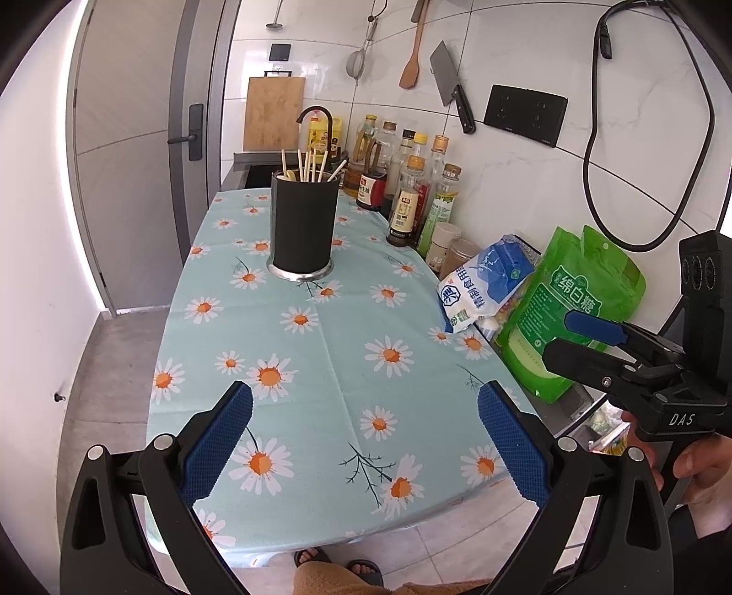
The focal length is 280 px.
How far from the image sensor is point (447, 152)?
54.9cm

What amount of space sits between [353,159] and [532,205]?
0.581 metres

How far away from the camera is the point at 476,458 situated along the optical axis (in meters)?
0.261

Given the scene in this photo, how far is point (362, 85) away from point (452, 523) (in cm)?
189.2

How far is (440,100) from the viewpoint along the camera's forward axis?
0.532 meters

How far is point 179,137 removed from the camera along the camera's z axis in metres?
0.901

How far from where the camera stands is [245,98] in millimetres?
913

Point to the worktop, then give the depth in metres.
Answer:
(347,348), 0.361 metres

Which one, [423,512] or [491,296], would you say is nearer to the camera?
[423,512]

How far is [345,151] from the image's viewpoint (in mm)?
1197

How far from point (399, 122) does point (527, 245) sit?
0.598m

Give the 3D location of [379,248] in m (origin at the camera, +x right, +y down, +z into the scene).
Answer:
(0.025, -0.121, 0.590)

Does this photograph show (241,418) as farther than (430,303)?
No

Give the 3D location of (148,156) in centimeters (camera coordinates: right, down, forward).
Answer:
(-104.8, -71.2, 89.7)

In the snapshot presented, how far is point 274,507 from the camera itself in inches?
7.64

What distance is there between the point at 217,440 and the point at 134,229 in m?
1.627

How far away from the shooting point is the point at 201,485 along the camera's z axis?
6.2 centimetres

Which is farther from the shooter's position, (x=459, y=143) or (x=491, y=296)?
(x=459, y=143)
